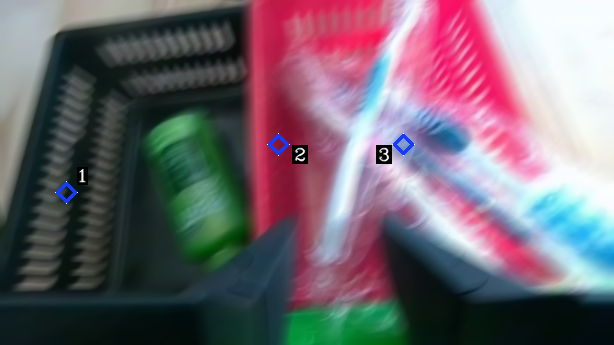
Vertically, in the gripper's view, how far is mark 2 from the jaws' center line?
0.013 m up

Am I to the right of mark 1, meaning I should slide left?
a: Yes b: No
a

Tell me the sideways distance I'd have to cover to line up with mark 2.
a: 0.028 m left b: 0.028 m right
a

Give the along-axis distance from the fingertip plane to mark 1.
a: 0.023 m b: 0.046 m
b

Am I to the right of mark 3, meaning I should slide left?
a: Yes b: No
b

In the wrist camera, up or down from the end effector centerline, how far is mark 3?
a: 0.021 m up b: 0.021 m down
a

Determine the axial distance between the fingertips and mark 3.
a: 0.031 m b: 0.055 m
a

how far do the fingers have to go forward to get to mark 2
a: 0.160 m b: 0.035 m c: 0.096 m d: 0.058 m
d

